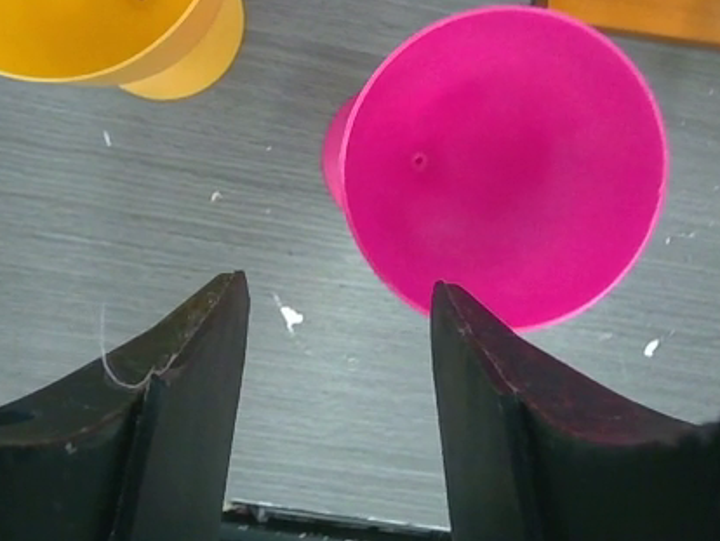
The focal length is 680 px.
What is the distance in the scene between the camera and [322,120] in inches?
12.68

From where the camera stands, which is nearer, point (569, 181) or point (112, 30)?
point (569, 181)

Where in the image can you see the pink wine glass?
(503, 166)

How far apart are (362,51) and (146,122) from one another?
10.7 cm

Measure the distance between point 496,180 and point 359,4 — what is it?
130 millimetres

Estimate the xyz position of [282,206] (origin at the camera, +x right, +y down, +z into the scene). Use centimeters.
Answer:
(-3.8, -3.2, 32.8)

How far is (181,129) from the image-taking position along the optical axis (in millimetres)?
316

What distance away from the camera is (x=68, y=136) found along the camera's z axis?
311 millimetres

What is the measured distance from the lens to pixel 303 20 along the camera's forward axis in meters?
0.31

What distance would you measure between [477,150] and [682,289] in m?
0.18

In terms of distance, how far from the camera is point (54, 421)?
0.237ft

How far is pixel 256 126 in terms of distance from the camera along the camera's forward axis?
319 millimetres

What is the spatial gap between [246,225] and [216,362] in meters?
0.21

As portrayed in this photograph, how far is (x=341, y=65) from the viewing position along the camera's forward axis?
31.8 cm

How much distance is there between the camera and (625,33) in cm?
32.0

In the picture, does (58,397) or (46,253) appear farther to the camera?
(46,253)

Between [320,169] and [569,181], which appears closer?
[569,181]

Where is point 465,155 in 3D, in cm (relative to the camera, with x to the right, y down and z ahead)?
(3.9, -4.3, 25.2)
